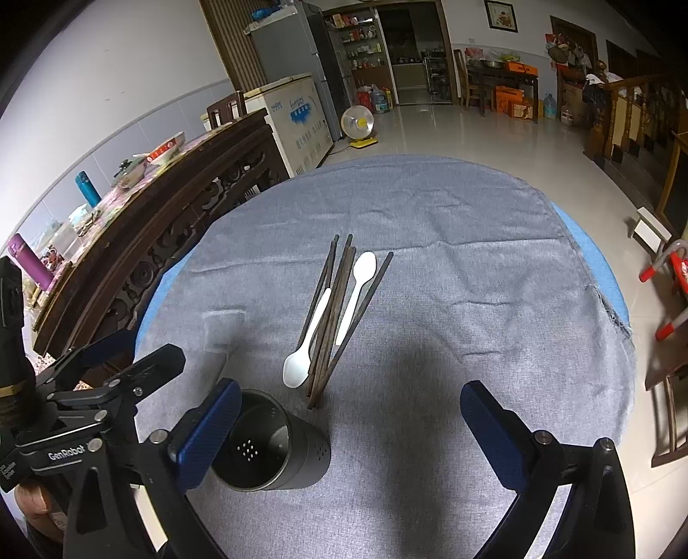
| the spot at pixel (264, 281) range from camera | 0.415 metres |
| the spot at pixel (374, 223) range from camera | 0.445 metres |
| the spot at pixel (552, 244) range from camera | 0.322 metres |
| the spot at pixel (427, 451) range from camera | 0.217 metres |
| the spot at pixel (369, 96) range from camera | 3.001 metres |
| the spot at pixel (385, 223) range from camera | 0.438 metres |
